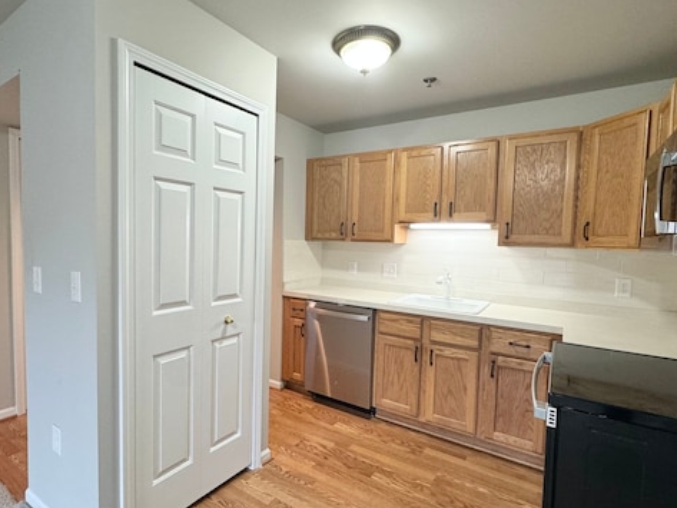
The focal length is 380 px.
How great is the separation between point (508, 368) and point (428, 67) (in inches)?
77.3

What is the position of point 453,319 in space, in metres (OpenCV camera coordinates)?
(0.77, 0.45, 2.62)

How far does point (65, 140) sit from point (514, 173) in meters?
2.65

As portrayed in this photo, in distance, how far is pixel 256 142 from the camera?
2131 mm

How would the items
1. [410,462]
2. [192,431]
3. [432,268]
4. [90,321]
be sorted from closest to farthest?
1. [90,321]
2. [192,431]
3. [410,462]
4. [432,268]

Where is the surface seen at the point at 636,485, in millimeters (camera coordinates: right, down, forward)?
(858, 673, 1134)

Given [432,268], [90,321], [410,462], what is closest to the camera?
[90,321]

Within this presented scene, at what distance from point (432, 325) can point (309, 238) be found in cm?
149

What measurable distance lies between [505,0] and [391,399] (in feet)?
8.29

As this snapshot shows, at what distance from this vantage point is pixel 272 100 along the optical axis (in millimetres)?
2234

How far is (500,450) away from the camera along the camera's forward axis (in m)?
2.54

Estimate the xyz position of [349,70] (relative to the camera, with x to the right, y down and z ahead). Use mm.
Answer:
(64, -1171, 2438)

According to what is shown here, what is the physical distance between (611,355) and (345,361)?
1.82 metres

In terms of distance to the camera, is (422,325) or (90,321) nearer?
(90,321)

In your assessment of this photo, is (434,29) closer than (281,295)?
Yes

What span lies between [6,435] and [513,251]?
3.89 m

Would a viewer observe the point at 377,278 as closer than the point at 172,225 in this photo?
No

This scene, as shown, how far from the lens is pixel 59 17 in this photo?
1.52m

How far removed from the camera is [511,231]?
108 inches

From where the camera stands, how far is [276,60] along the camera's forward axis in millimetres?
2299

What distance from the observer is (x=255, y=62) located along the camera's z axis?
2109 millimetres

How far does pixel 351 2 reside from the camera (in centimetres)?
175

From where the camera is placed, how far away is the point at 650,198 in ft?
5.62
